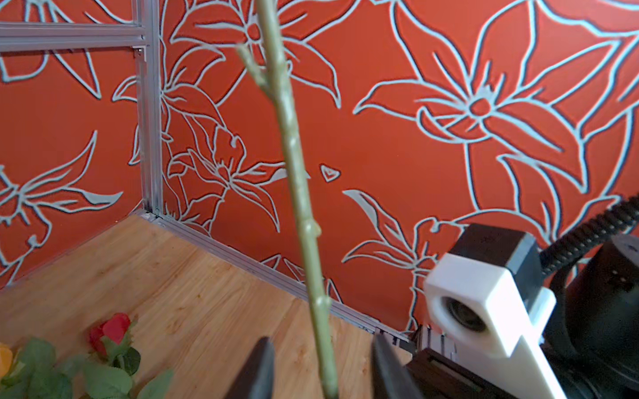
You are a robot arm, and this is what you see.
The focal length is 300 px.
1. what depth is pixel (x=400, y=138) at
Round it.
20 inches.
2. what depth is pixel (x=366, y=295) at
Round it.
28 inches.
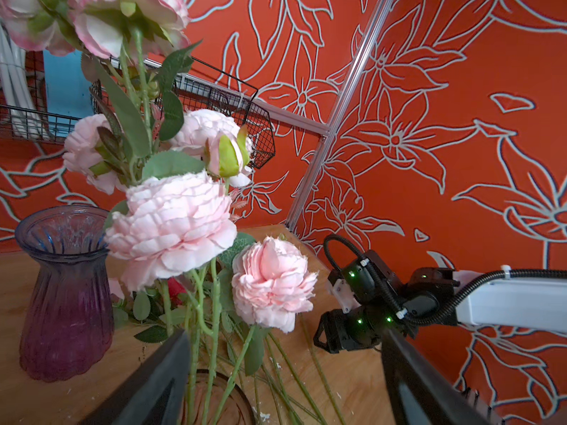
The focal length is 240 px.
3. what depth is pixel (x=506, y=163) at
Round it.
22 inches.
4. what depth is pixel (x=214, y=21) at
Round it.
19 inches.
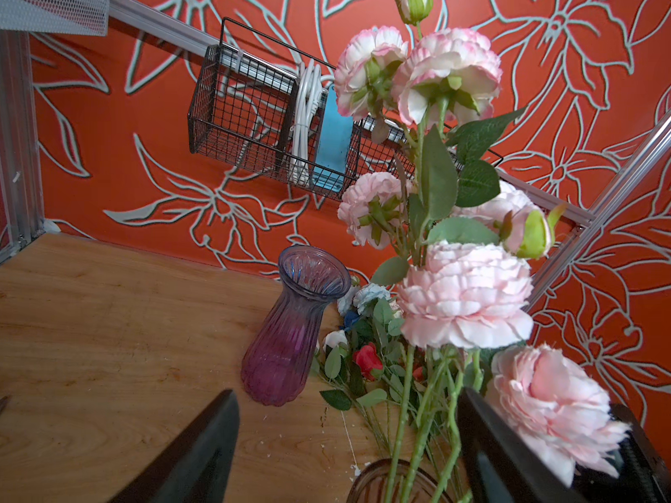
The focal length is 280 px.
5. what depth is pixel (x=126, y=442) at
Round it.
14 inches.
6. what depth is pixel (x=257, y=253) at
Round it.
26 inches.
